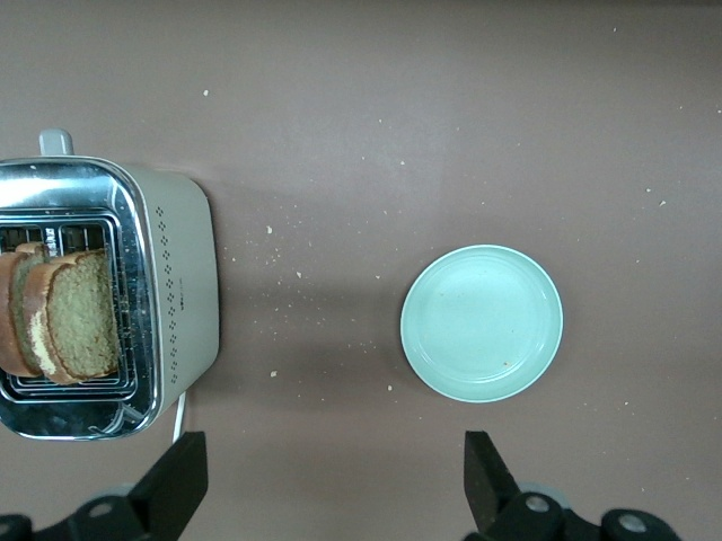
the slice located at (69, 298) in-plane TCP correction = 9in left, then 1in up.
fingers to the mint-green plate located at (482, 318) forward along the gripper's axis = 15in.
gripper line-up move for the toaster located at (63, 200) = 9in left, then 4in up.
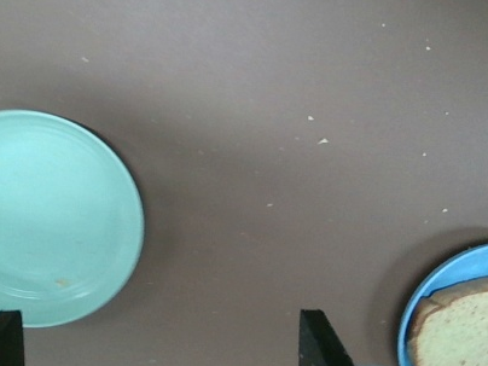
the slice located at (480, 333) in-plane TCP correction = 11in right, then 6in down.
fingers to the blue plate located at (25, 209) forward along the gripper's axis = 10in.
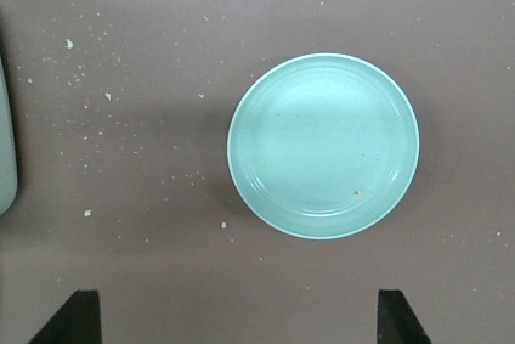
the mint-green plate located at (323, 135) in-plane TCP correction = 3in right, then 1in up.
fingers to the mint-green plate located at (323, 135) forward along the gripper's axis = 13in.
